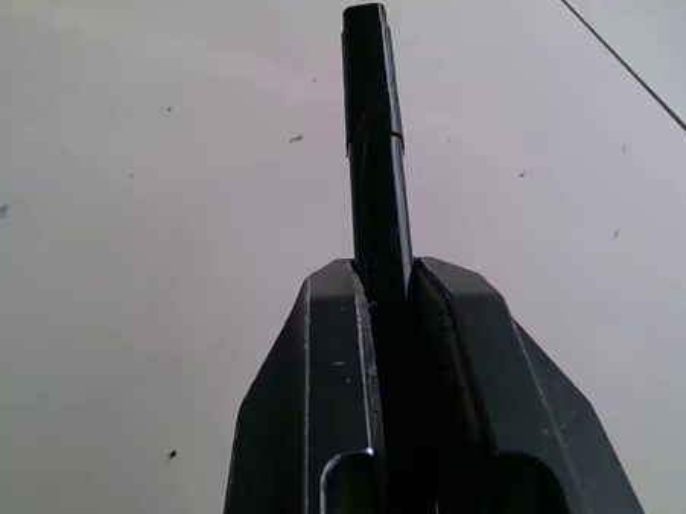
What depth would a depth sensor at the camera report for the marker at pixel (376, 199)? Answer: Its depth is about 9.2 cm.
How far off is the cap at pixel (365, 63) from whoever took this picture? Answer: Maybe 10.1 cm.
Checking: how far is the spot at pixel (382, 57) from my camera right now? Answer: Roughly 10.1 cm from the viewpoint.
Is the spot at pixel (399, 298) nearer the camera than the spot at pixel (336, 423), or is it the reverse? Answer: the spot at pixel (336, 423)
